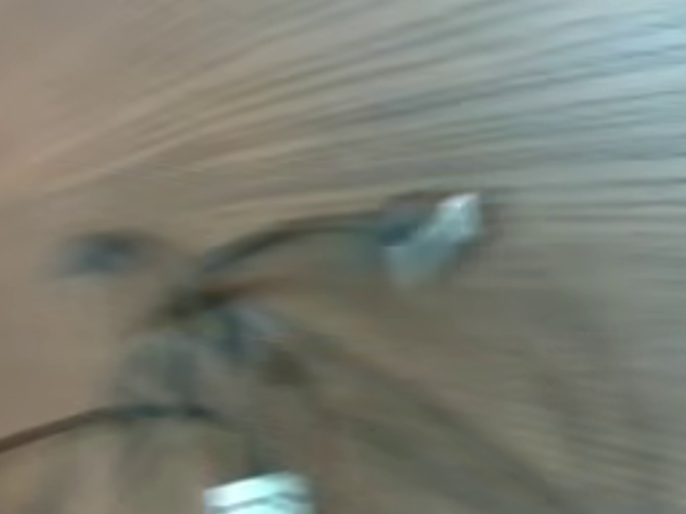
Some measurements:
Estimate the distance between the camera and point x=20, y=49.
[a] 57.0 cm [b] 99.5 cm [c] 18.7 cm [d] 32.6 cm
=> [d]
depth from camera for point x=129, y=293
[a] 79.7 cm [b] 29.8 cm [c] 130.4 cm [d] 48.8 cm
=> [b]
How far back from the lens is point x=564, y=512?
[a] 13.9 cm [b] 23.3 cm
=> [a]
Tell me the distance between the camera and point x=397, y=252.
[a] 10.0 cm [b] 16.2 cm [c] 6.2 cm [d] 26.1 cm
=> [b]
How much farther from the camera is point x=135, y=269 than point x=322, y=41?
[a] 56.6 cm [b] 122.6 cm [c] 12.1 cm [d] 26.1 cm
=> [c]
Between point x=129, y=293 and point x=397, y=252, what's the distance?
[a] 24.6 cm [b] 15.7 cm
=> [b]
how about point x=438, y=376, is it farther than 40 cm from the camera
[a] No [b] Yes
=> [a]
